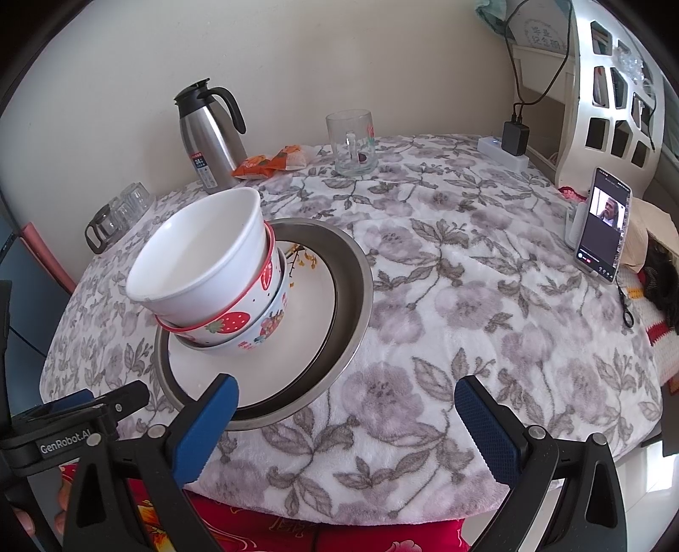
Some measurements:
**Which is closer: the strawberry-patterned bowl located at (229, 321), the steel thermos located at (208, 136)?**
That would be the strawberry-patterned bowl.

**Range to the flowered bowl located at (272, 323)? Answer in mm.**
183 mm, roughly.

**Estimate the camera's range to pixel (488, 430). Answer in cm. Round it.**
Approximately 7 cm.

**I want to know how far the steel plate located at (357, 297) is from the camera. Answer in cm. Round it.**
I'd estimate 21 cm.

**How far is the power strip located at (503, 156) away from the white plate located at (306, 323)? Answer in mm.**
497 mm or so.

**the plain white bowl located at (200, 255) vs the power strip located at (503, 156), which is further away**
That's the power strip.

